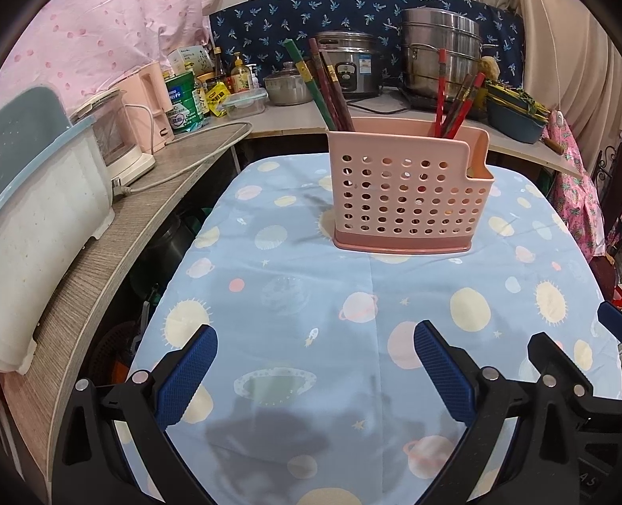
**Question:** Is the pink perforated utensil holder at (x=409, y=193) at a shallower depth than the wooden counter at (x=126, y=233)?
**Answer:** yes

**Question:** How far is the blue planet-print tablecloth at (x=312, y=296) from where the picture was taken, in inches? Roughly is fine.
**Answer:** roughly 10 inches

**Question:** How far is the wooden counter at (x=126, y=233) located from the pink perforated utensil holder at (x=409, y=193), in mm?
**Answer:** roughly 371 millimeters

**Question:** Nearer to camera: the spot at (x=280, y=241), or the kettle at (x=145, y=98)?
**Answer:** the spot at (x=280, y=241)

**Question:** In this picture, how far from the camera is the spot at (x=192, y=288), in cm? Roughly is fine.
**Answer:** roughly 28 centimeters

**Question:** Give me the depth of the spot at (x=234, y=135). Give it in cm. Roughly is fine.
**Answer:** roughly 48 centimeters

